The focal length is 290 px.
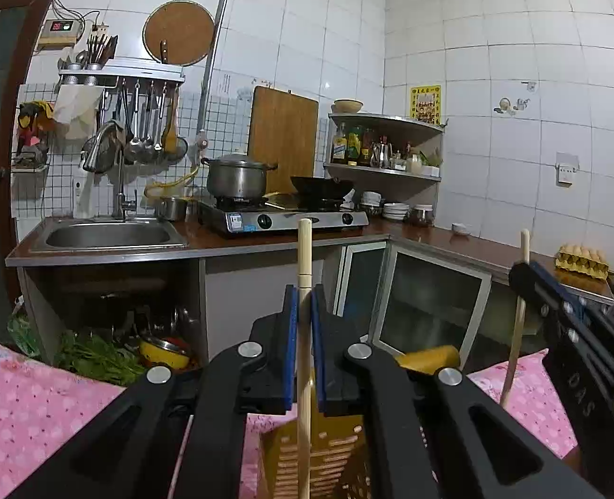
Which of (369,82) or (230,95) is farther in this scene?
(369,82)

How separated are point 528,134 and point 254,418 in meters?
1.783

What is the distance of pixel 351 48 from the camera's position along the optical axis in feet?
5.440

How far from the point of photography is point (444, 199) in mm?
1693

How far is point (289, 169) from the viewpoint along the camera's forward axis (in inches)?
62.74

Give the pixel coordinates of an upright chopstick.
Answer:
(303, 375)

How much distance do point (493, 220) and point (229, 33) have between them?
1.791 metres

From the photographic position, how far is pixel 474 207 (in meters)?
1.543

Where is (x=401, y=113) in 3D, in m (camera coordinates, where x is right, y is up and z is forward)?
(0.686, 0.958, 1.854)

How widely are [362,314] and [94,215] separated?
136.8 centimetres

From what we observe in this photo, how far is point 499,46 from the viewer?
1177 mm

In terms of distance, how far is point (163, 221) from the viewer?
1116 mm

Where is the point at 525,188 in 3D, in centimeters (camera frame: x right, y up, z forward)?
(122.3, 30.7, 126.9)

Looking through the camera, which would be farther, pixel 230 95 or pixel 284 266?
pixel 230 95

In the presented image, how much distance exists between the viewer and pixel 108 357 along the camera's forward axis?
32.57 inches

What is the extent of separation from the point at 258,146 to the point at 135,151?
65.9 cm

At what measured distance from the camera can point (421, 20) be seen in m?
1.547

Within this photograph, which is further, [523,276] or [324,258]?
[324,258]
